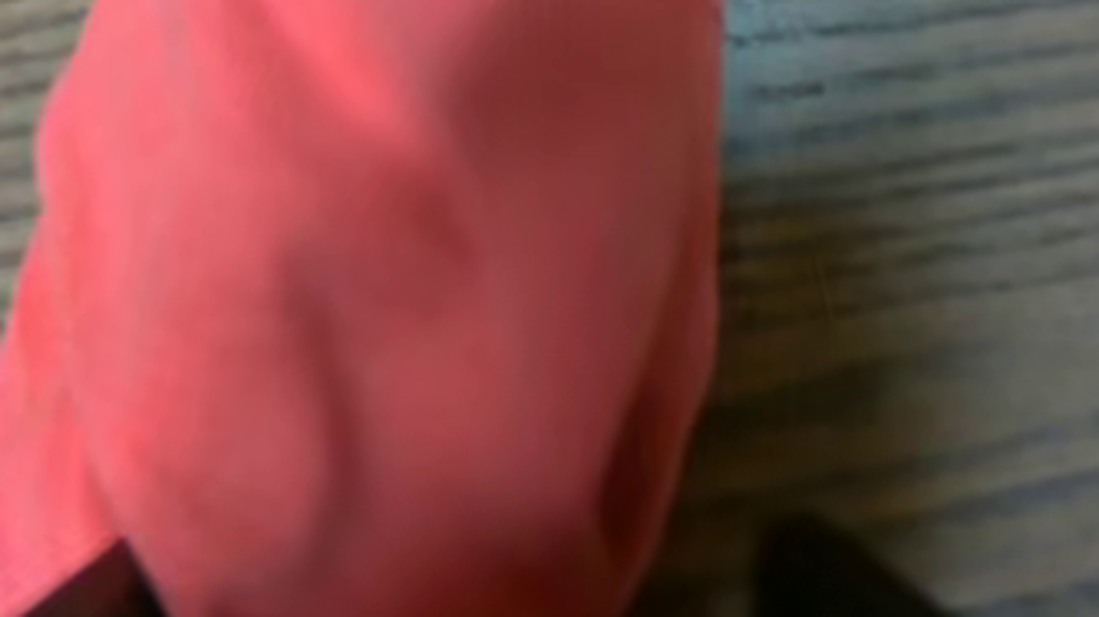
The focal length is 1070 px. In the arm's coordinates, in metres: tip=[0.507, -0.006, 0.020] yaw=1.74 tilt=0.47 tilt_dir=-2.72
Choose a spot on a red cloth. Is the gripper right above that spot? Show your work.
Red cloth: pixel (351, 377)
Going straight down, the gripper lands at: (483, 563)
Gap right in the picture ~ -0.008 m
Gap up in the picture ~ 0.019 m
Picture right, in the arm's axes = (cos(yaw), sin(yaw)) = (cos(1.74), sin(1.74)) = (-0.168, 0.986)
Picture up, in the arm's axes = (-sin(yaw), cos(yaw)) = (-0.986, -0.168)
Move = gap right * picture right + gap up * picture up = -0.008 * (-0.168, 0.986) + 0.019 * (-0.986, -0.168) = (-0.017, -0.011) m
Target = tip + move = (0.507, -0.006) + (-0.017, -0.011) = (0.490, -0.017) m
Length of the move = sqrt((-0.017)**2 + (-0.011)**2) = 0.02025 m
Lined up (within 0.02 m)? 0.02025 >= 0.02, so no
